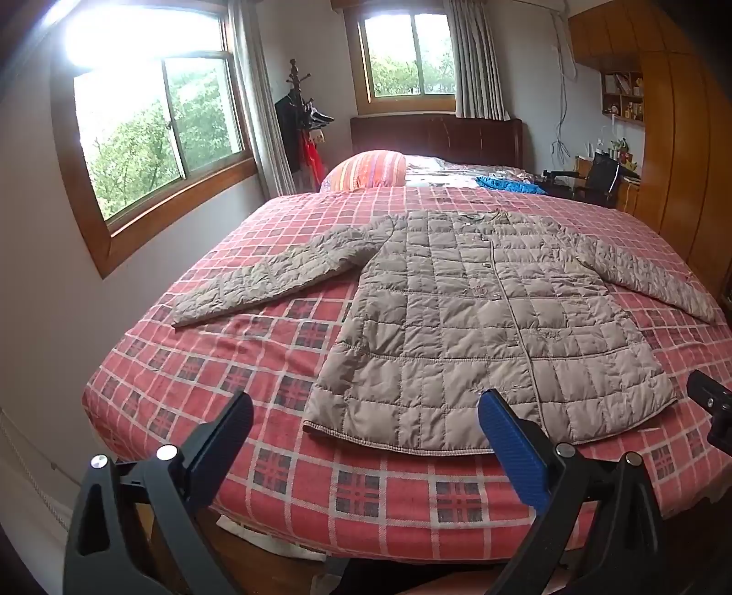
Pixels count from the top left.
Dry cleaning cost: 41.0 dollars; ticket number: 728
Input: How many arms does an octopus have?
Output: An octopus has eight arms.
Input: How far does the striped pillow at (366,170) lie from the point of view of this shot? No need to be exact.
Output: Approx. 155 cm.
Input: Of the point at (261,94) and the point at (187,151), which is a longer way from the camera?
Output: The point at (261,94).
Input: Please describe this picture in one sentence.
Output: A quilted beige jacket is spread out on a bed with a red checked cover, with dark gripper arms in front of it.
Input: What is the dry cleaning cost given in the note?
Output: The dry cleaning cost is 41.0 dollars.
Input: What's nearer the camera in this picture, the plaid bed at (293,494) or the quilted beige jacket at (481,330)?
Output: The plaid bed.
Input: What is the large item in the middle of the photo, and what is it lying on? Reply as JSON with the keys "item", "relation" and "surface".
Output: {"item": "quilted jacket", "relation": "on", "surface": "bed"}
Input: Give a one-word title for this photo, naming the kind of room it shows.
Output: Bedroom
